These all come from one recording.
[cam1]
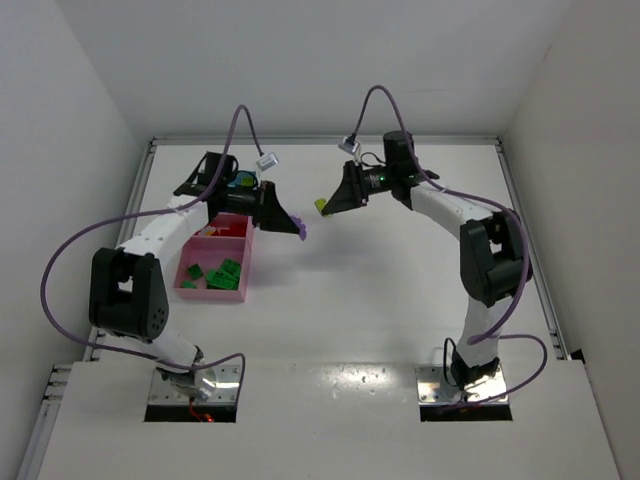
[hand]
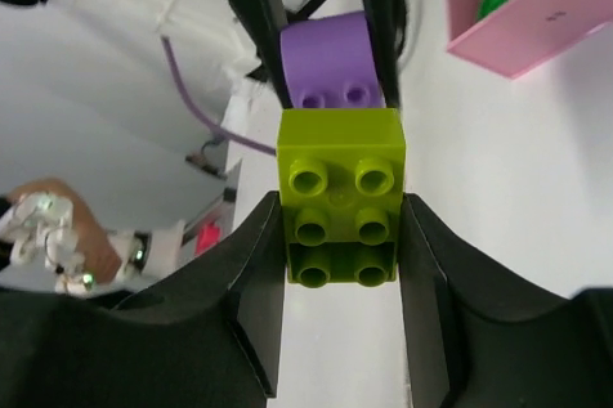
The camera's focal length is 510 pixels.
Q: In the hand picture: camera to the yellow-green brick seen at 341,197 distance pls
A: 12.7 centimetres
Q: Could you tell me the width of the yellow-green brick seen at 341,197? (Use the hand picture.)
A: 3.0 centimetres
